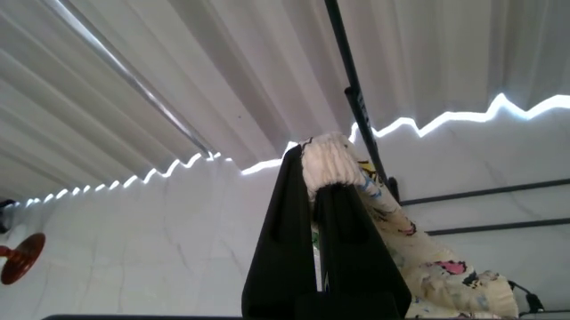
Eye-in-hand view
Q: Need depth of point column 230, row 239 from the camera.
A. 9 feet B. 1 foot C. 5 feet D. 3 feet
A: C
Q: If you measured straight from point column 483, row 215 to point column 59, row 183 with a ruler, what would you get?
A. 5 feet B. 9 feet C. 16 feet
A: B
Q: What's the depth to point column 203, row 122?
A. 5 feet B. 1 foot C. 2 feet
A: A
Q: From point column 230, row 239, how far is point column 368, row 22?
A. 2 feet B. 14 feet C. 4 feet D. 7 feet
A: C
